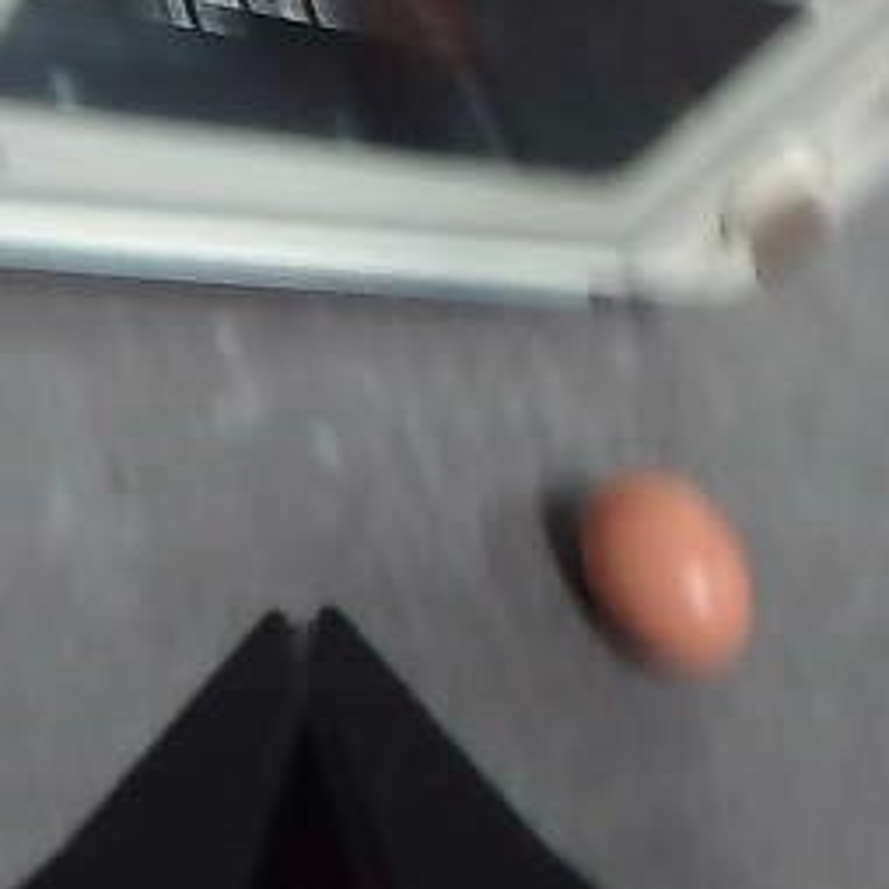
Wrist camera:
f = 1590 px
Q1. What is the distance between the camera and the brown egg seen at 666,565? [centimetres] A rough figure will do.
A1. Roughly 46 centimetres

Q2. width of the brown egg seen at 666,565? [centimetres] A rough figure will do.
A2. Roughly 5 centimetres

